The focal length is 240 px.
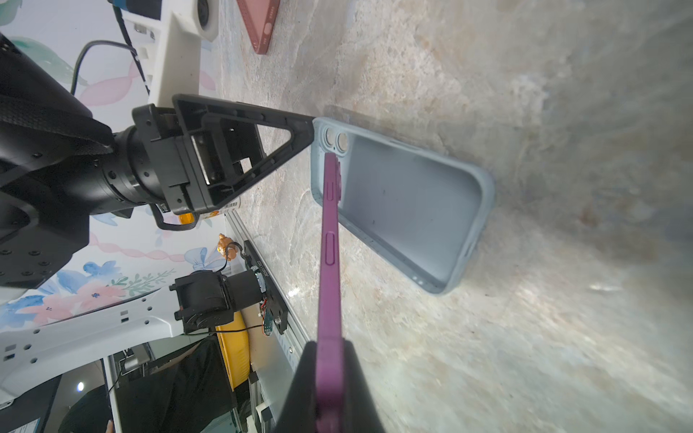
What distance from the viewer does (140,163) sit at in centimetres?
17.3

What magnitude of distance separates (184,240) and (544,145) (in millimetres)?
753

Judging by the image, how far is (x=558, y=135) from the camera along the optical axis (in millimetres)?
92

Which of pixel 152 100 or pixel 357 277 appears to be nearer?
pixel 152 100

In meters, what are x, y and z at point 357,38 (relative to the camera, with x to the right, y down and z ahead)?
(0.020, -0.113, 0.163)

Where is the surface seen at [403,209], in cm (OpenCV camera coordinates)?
(4.8, -0.5, 15.5)

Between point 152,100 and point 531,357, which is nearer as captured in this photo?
point 531,357

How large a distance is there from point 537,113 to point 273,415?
867 millimetres

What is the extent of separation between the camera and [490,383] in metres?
0.135

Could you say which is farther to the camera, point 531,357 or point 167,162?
point 167,162

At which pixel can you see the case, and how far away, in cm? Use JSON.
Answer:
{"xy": [409, 209], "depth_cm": 15.2}

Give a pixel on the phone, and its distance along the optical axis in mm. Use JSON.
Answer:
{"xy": [329, 240], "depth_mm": 106}

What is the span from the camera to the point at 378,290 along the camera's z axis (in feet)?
0.656

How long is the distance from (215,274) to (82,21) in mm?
448

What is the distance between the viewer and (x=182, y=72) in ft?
0.574

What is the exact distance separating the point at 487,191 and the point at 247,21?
1.038 feet

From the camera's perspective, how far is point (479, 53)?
10.7 cm

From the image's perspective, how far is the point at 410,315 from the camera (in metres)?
0.175

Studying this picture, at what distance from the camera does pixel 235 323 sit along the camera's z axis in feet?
2.268
